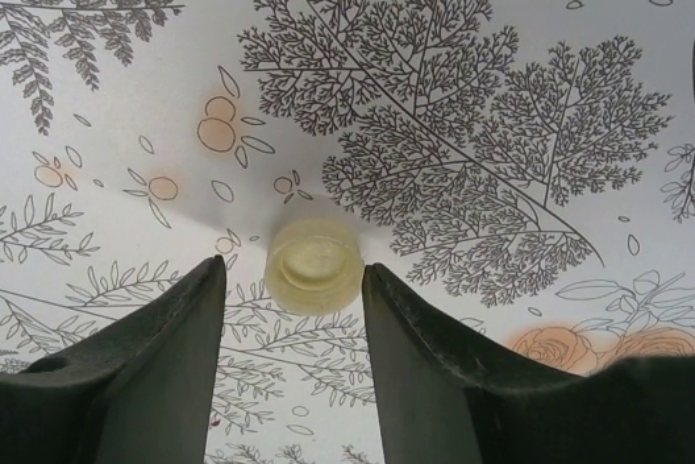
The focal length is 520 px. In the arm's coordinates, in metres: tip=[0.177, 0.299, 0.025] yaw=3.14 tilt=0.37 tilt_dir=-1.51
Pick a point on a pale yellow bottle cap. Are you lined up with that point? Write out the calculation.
Pale yellow bottle cap: pixel (315, 265)
Going straight down, the gripper lands at: (293, 251)
Error right in the image ~ 0.006 m
Error up in the image ~ -0.005 m
Image right, in the arm's axes = (cos(yaw), sin(yaw)) = (cos(3.14), sin(3.14)) = (-1.000, 0.002)
Image up, in the arm's axes = (-sin(yaw), cos(yaw)) = (-0.002, -1.000)
Move = error right * image right + error up * image up = 0.006 * (-1.000, 0.002) + (-0.005) * (-0.002, -1.000) = (-0.006, 0.005) m
Goal = tip + move = (0.177, 0.299) + (-0.006, 0.005) = (0.171, 0.304) m
Distance to move = sqrt((-0.006)**2 + 0.005**2) = 0.008 m
Lined up (within 0.02 m)? 0.008 < 0.02, so yes
